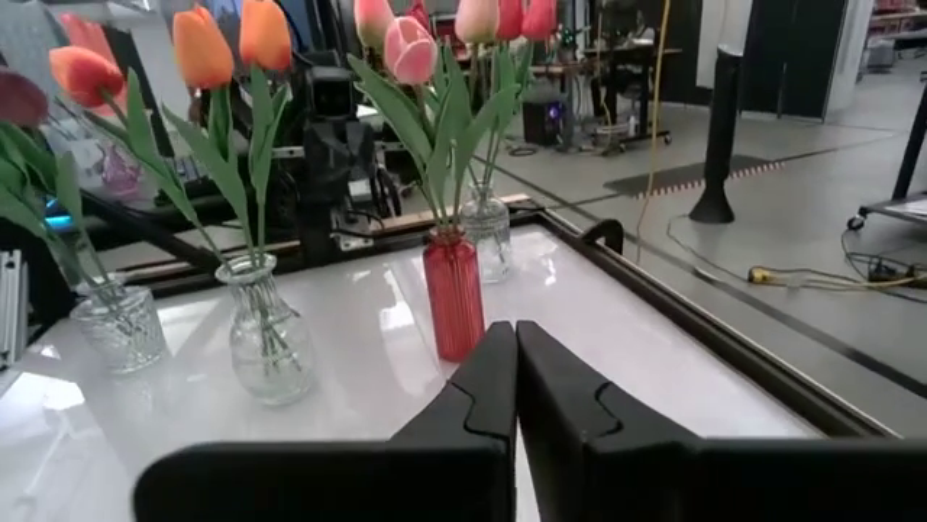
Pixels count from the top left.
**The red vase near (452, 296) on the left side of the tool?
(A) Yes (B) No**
A

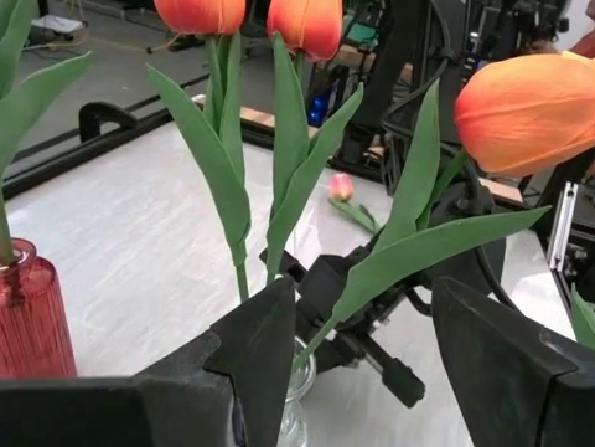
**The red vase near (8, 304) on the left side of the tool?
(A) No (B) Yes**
B

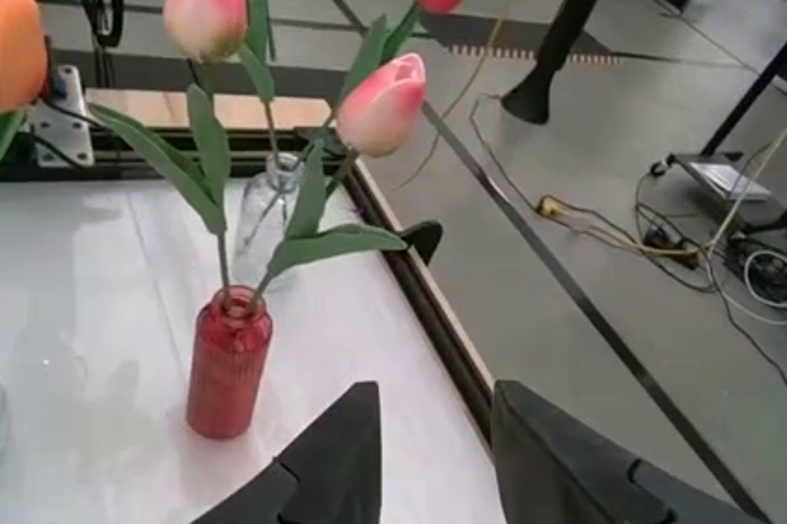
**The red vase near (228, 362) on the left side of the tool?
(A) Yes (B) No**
A

